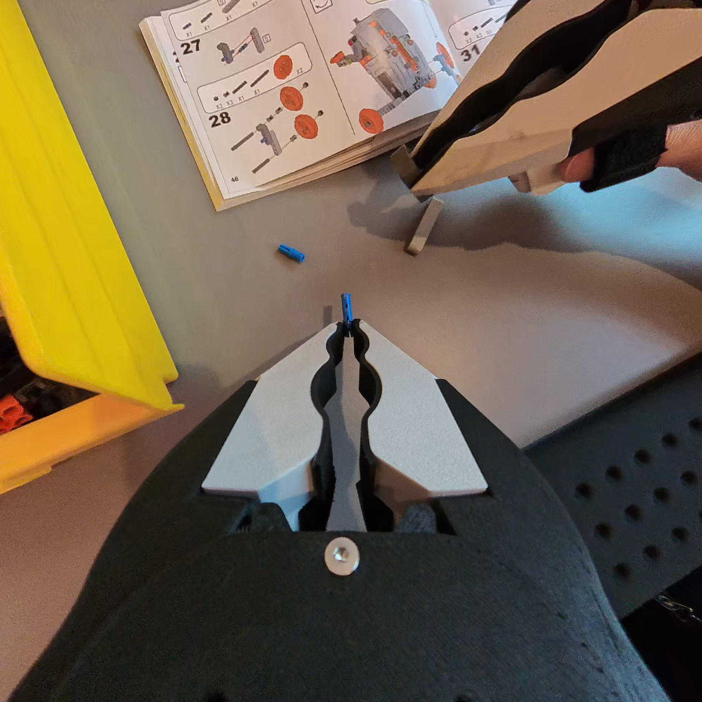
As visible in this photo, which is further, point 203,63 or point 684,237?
point 684,237

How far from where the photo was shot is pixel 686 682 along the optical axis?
15.2 centimetres

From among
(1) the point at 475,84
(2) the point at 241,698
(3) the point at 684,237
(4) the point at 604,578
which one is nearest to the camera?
(2) the point at 241,698

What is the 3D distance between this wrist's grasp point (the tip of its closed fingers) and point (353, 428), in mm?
65

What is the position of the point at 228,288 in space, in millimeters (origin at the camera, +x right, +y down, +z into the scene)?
(-73, -37, 175)

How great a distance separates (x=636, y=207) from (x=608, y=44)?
158mm

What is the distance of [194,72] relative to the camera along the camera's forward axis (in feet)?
0.593

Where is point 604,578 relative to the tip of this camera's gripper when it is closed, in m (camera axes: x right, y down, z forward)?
(0.141, 0.140, 0.010)

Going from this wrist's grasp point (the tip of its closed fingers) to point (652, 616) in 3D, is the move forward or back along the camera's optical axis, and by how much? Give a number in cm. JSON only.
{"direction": "forward", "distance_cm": 1.9}

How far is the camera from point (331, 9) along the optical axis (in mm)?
176

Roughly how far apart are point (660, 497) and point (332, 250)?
0.795ft

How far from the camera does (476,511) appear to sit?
6.0 cm

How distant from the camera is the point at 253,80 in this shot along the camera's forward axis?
0.593 feet

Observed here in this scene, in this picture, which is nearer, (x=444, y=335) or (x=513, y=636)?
(x=513, y=636)

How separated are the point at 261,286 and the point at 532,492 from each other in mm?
163

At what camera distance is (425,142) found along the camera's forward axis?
13.9 cm

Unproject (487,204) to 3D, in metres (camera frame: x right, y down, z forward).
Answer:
(0.093, -0.100, 0.200)

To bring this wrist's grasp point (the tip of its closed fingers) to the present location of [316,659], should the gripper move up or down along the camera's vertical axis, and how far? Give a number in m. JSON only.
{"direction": "down", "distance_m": 0.056}

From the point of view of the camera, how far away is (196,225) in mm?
176

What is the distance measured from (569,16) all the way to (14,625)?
0.366m

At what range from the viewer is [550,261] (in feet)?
0.659

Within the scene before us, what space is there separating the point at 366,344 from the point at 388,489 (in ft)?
0.190

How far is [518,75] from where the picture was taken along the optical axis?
125 millimetres

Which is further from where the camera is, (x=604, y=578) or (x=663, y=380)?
(x=663, y=380)

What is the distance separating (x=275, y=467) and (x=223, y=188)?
174 mm

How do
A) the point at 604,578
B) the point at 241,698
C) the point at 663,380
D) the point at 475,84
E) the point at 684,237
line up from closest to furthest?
the point at 241,698
the point at 475,84
the point at 604,578
the point at 663,380
the point at 684,237

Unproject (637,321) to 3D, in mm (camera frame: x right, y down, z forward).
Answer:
(199, -20, 204)
